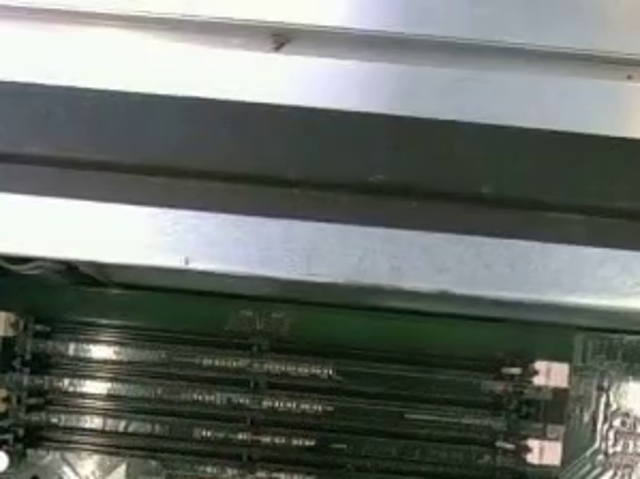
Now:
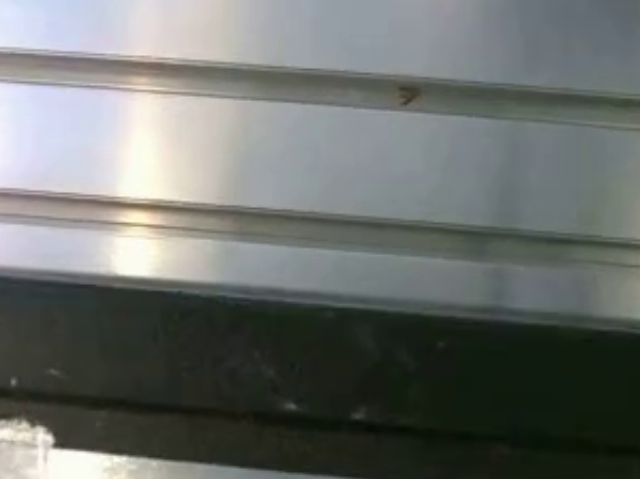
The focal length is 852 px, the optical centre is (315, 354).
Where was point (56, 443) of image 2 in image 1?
out of view
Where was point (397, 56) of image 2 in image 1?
[267, 5]
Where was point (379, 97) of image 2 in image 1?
[256, 42]
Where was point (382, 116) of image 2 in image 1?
[254, 58]
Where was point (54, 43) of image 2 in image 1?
out of view
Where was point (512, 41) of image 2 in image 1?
out of view
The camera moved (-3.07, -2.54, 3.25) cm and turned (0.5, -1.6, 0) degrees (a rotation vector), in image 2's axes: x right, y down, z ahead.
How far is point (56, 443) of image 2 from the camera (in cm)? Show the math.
Same point in image 1: out of view, so can't triangulate
Estimated depth ≈ 6.2 cm
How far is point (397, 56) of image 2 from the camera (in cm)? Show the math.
Same point in image 1: (267, 5)
Lens distortion: small
With the camera's turn undone = (267, 5) rotated by (-0.5, 1.6, 0) degrees = (291, 14)
Disparity in x = 291 - 397 = -106 px
Pixels from centre = 291 - 315 = -24 px
Depth = (focal length · move right - pixels from centre · move ahead) / disparity = (852 · (-3.07) - (-24) · 3.25) / (-106) = (-2615.64 - (-78)) / (-106) = -2537.64 / (-106) = 23.9 cm
